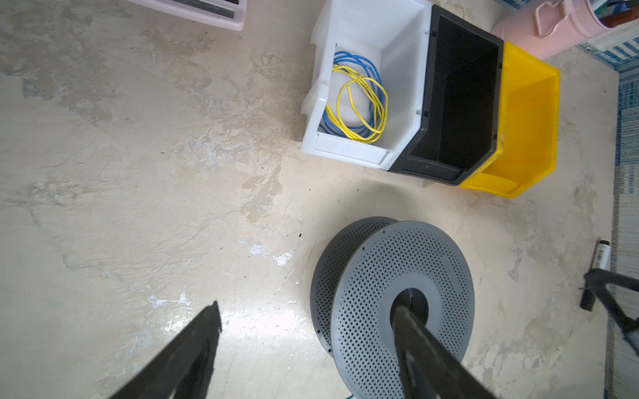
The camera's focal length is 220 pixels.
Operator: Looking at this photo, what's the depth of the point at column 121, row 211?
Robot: 23.3 cm
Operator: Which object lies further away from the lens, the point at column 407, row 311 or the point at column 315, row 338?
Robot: The point at column 315, row 338
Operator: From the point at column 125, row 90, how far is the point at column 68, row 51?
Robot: 5.8 cm
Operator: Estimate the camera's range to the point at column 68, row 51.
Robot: 22.3 cm
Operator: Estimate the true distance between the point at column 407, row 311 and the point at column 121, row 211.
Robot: 27.5 cm
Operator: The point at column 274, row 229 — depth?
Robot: 27.8 cm
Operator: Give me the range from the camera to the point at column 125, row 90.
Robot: 23.7 cm
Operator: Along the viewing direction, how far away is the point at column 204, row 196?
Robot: 25.6 cm
